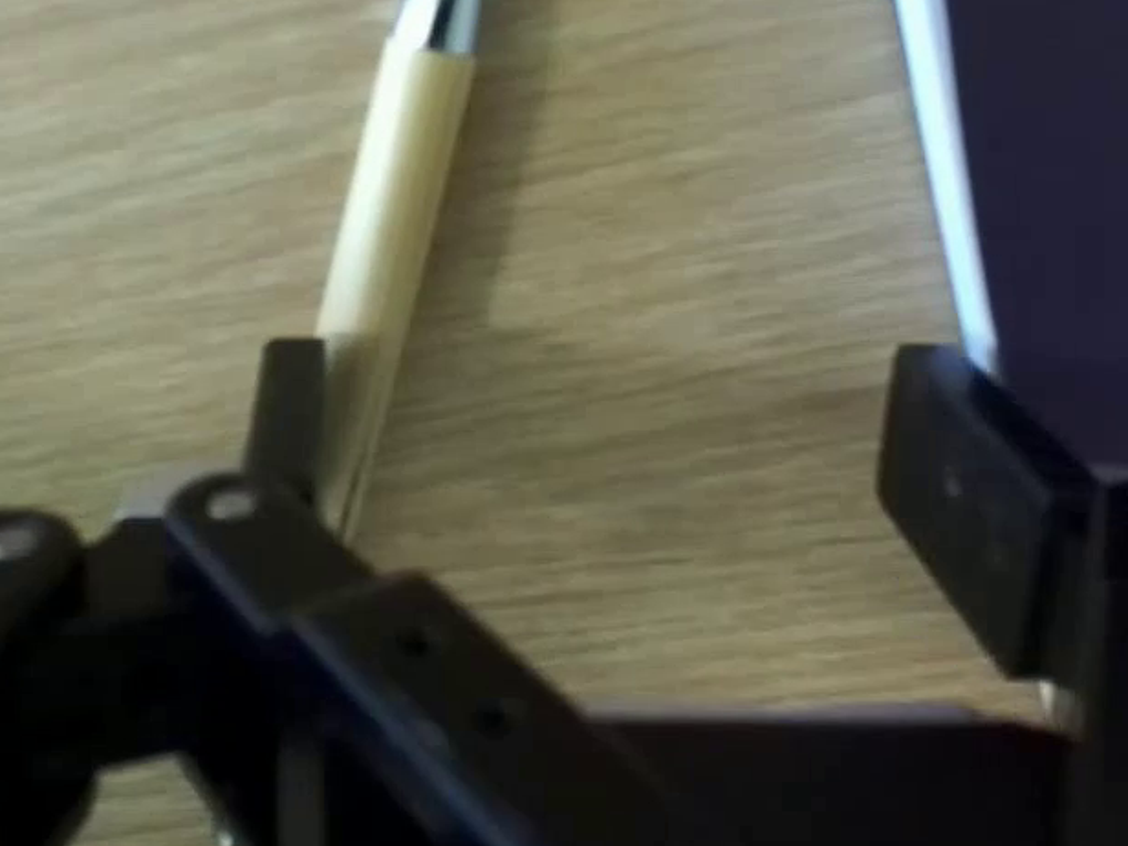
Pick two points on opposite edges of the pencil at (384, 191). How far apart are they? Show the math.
Physical size ≈ 1.2 cm
Edges: (348, 183), (442, 206)
Apparent size = √((442 − 348)² + (206 − 183)²) = 97 px
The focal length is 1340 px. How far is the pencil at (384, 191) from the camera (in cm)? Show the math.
Depth = focal length × physical size / apparent size = 1340 × 1.2 / 97 = 16.6 cm
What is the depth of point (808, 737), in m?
0.094
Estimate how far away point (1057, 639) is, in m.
0.130
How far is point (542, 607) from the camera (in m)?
0.183
